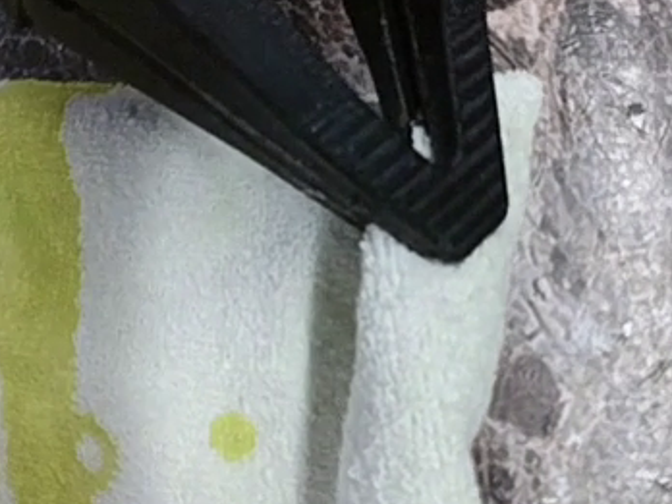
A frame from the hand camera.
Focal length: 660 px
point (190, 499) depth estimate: 12.1 centimeters
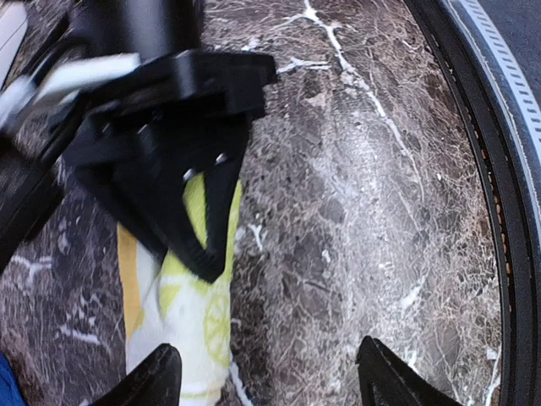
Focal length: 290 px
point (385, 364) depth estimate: 7.0 centimeters
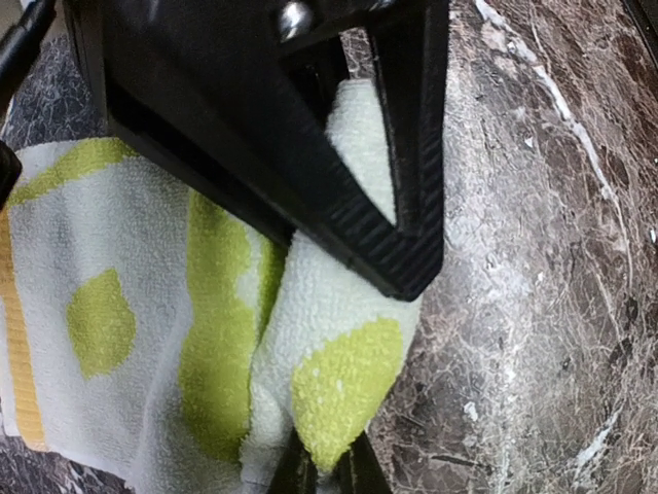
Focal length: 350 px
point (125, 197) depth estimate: 10.9 centimeters
